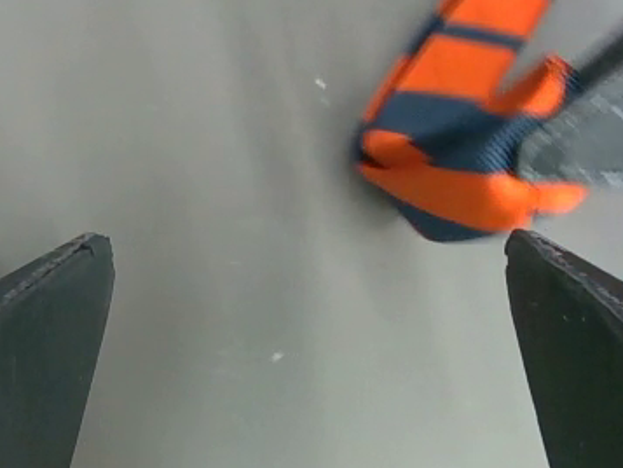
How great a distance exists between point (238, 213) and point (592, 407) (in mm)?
127

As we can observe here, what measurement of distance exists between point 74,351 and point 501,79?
8.50 inches

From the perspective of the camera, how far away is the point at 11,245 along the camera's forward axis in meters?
0.176

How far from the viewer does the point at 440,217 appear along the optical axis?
0.201 meters

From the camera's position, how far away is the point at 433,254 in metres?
0.251

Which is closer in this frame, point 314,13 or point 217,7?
point 217,7

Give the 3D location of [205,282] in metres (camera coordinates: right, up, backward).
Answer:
(-0.031, -0.014, -0.203)

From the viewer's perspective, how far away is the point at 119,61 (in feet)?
0.650

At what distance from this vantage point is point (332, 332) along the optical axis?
0.223 metres

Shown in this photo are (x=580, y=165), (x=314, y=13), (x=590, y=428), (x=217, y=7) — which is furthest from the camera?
(x=314, y=13)

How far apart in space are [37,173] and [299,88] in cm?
9.2

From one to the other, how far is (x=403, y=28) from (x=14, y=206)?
0.521ft

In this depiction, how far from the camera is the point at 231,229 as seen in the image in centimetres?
21.0

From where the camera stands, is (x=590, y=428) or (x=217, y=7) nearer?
(x=590, y=428)

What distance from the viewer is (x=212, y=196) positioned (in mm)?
208

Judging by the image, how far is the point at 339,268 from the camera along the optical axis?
0.229 meters

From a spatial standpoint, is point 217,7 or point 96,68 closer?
point 96,68

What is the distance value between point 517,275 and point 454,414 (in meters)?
0.115

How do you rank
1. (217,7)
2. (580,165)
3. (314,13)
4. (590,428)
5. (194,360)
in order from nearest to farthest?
(590,428), (580,165), (194,360), (217,7), (314,13)

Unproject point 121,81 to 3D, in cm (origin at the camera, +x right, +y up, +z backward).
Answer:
(-5.6, 4.5, -19.8)

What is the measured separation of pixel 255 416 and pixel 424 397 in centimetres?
6.4

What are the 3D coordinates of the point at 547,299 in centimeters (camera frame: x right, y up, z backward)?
(4.3, -1.2, -12.6)

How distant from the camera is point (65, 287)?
0.408 ft
